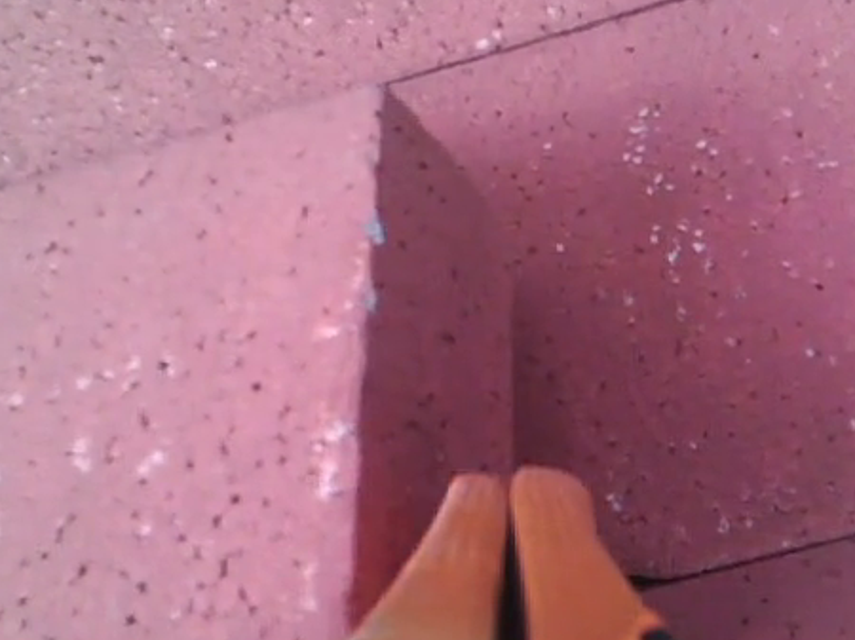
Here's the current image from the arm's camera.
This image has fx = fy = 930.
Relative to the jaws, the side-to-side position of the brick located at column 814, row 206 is 6.4 cm to the right.
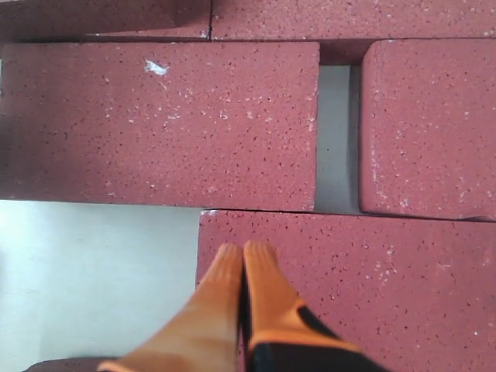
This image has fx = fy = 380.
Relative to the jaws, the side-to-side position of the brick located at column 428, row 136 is 11.9 cm to the right.
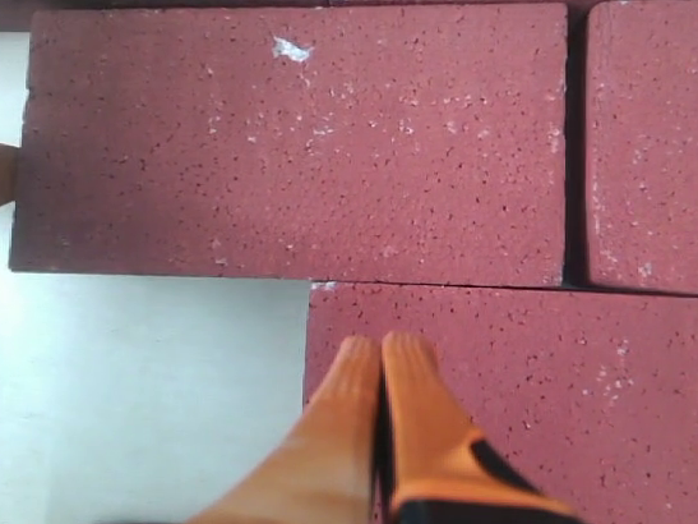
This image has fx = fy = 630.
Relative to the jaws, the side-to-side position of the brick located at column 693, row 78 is 12.3 cm to the right.
